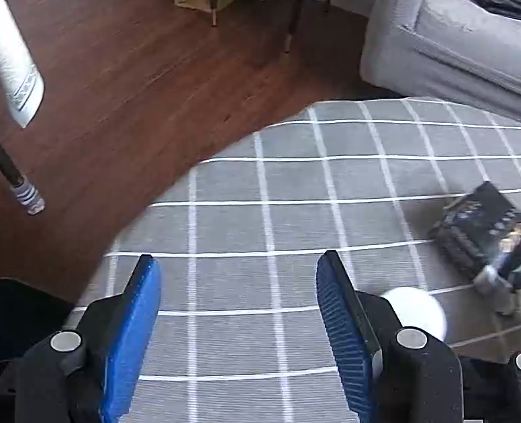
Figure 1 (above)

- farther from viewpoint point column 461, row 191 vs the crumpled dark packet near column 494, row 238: point column 461, row 191
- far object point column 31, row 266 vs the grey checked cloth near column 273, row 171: point column 31, row 266
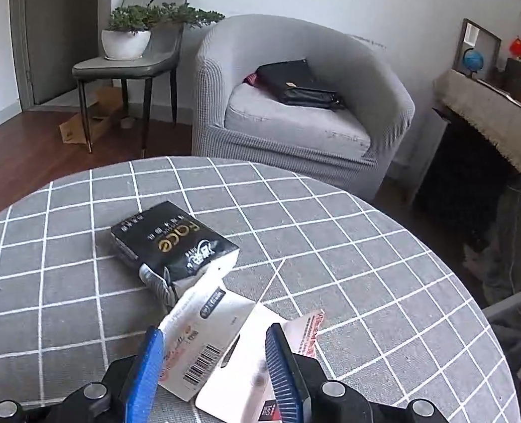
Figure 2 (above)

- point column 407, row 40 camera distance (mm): 1203
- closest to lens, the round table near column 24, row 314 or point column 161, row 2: round table near column 24, row 314
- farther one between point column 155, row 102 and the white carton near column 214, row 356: point column 155, row 102
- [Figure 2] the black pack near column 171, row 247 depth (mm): 183
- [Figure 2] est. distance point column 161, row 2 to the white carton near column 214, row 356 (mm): 1582
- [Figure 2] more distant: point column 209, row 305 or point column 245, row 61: point column 245, row 61
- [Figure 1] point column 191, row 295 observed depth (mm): 197
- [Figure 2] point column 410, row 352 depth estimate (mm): 180
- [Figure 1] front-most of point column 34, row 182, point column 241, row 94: point column 34, row 182
